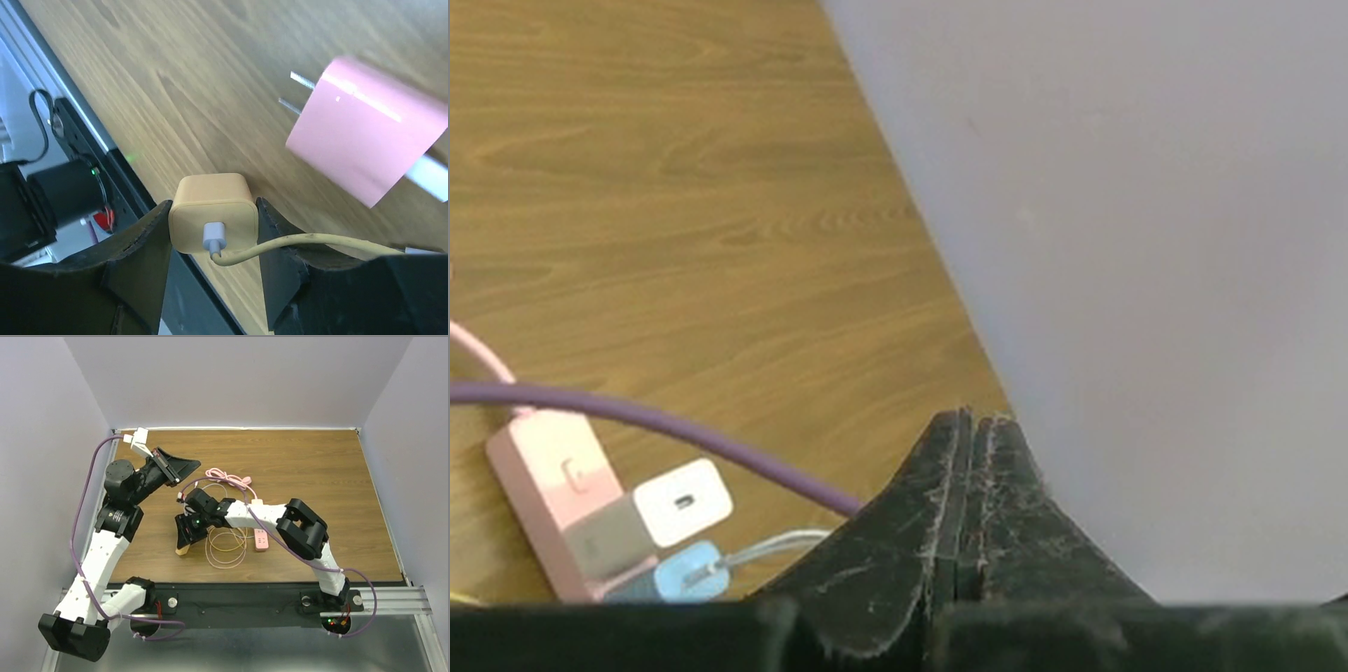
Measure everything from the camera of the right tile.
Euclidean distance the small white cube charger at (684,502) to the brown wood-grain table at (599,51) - 14.4 inches
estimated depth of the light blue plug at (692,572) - 18.4 inches
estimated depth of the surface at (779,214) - 29.9 inches
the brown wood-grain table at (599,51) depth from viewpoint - 26.8 inches
